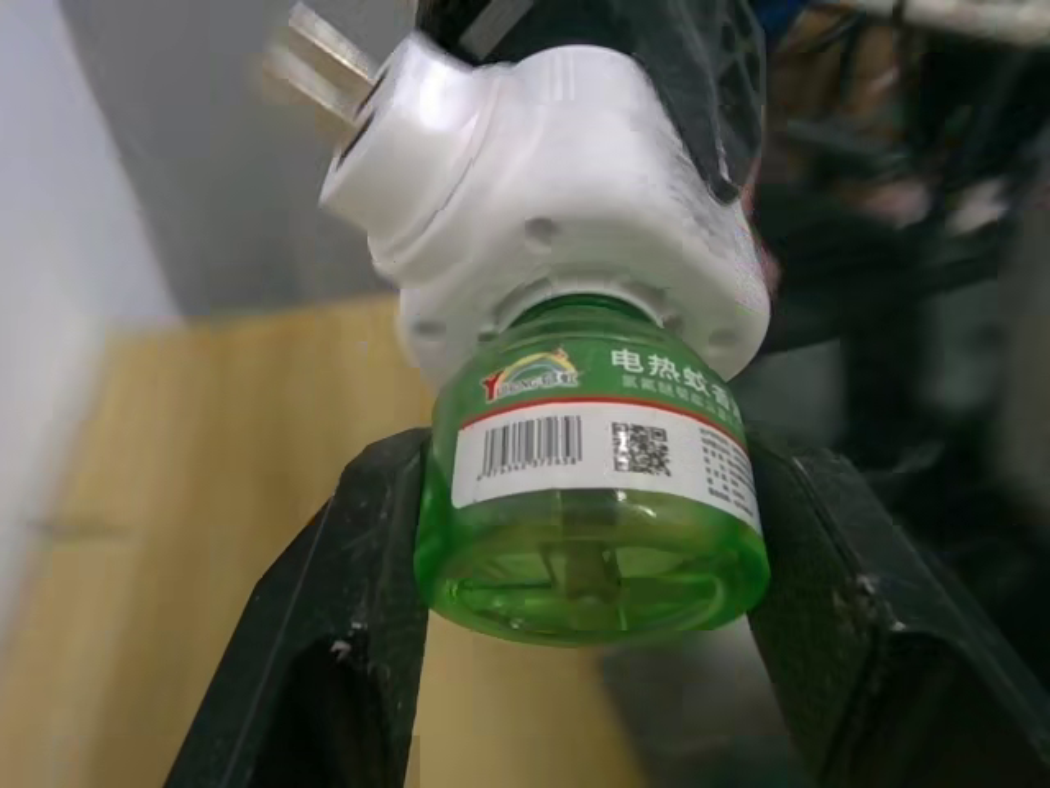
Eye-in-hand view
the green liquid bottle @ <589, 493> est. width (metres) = 0.037
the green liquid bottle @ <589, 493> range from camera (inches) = 2.4
